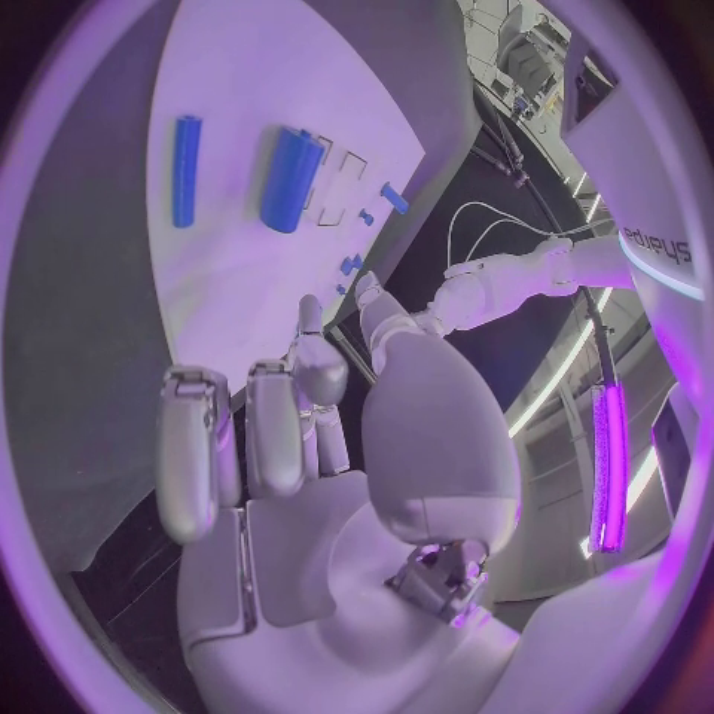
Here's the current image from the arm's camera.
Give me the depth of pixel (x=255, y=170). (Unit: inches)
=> Approx. 4.3 in.
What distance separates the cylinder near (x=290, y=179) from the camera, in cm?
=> Approx. 11.1 cm.
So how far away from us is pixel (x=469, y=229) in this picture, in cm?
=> Approx. 60.2 cm.
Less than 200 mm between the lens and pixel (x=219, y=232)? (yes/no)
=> Yes.
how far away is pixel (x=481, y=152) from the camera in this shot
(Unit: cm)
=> Approx. 47.7 cm.
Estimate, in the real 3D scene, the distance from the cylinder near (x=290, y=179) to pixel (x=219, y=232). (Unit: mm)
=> Approx. 61 mm.
